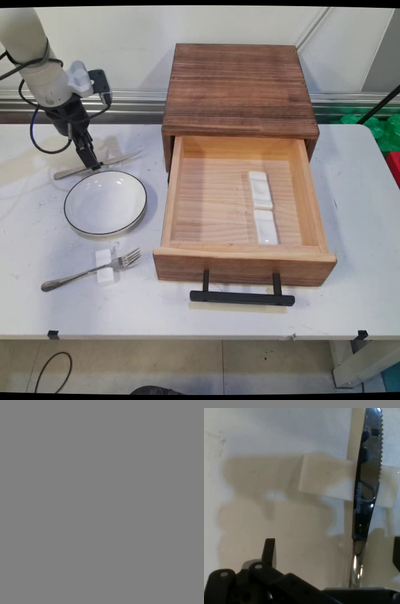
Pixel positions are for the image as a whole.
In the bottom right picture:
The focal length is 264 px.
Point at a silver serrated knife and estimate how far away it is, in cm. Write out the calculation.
Pixel: (368, 481)
Opposite edges: (354, 489), (377, 492)
Size in the image = √((377 − 354)² + (492 − 489)²) = 23 px
Real size ≈ 1.7 cm
Distance from the camera = focal length × real size ÷ size in the image = 264 × 1.7 ÷ 23 = 19.5 cm
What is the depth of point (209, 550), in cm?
25.0
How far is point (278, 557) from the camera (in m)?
0.239
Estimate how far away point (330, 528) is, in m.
0.229
